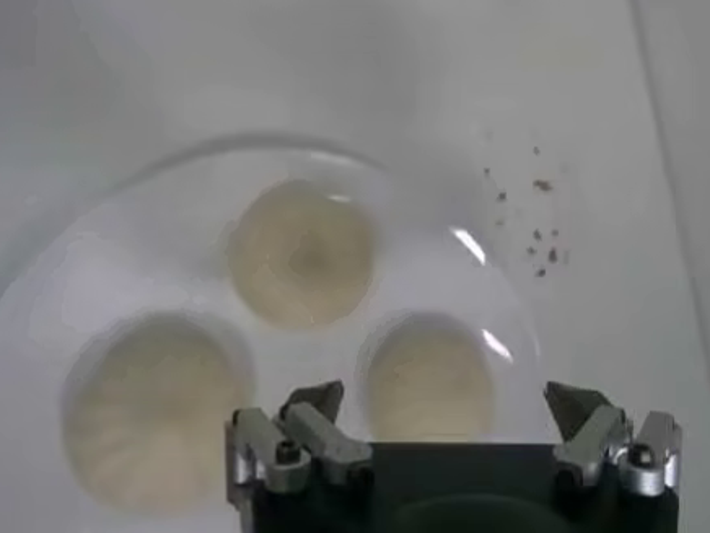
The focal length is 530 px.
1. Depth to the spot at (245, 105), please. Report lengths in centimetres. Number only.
32.4
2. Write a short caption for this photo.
Robot gripper above pale buns
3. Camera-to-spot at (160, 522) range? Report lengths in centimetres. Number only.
28.6
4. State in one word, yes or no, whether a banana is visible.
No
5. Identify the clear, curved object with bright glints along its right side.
It looks like a transparent round cover or dish.
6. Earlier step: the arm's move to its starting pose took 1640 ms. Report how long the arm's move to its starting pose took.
1640 ms
